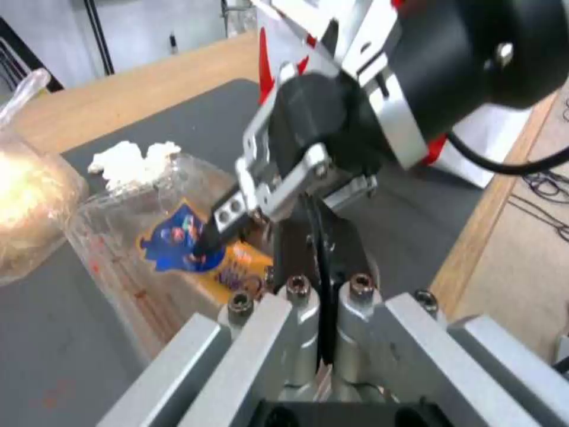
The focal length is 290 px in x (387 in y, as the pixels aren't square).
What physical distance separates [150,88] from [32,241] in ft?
1.148

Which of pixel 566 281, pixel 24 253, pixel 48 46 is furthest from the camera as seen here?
pixel 48 46

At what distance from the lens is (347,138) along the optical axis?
0.426 ft

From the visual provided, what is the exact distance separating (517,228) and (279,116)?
5.530ft

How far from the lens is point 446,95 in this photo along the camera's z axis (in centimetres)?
11.4

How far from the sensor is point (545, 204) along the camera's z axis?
4.877 ft

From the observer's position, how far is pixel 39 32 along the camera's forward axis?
2.307 metres

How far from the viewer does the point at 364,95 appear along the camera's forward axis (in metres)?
0.121

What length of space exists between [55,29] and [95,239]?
9.901 ft

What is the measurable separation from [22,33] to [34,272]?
2.959 meters

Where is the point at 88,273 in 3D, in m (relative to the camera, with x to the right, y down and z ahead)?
(-0.144, 0.032, 0.210)

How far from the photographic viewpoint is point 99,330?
0.180m

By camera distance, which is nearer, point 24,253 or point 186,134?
point 24,253

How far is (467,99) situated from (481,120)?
5.50 inches

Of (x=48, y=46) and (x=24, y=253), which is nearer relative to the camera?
(x=24, y=253)

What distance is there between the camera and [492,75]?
0.358 ft

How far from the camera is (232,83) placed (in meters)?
0.490

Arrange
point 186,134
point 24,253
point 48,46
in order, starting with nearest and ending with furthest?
point 24,253
point 186,134
point 48,46

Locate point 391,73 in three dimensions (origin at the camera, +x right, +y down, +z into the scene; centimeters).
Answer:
(4.3, -4.3, 11.5)

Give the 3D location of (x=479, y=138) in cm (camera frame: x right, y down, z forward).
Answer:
(16.0, -4.7, 23.3)

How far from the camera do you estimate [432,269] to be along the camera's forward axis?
19.7cm

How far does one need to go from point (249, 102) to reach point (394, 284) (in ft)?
1.019

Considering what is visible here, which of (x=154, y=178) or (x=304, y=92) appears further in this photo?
(x=154, y=178)
